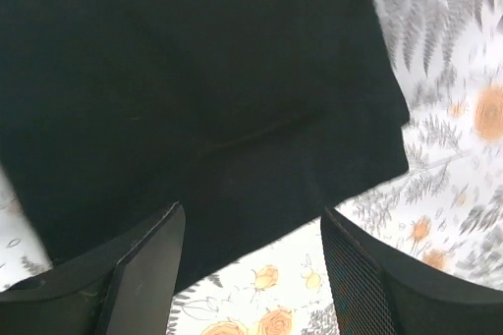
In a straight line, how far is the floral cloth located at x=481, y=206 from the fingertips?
roughly 11.0 inches
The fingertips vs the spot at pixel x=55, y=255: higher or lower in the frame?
higher
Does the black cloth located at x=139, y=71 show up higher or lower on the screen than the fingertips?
higher
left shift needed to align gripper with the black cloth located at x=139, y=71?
yes
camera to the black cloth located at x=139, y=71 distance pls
roughly 8.4 inches
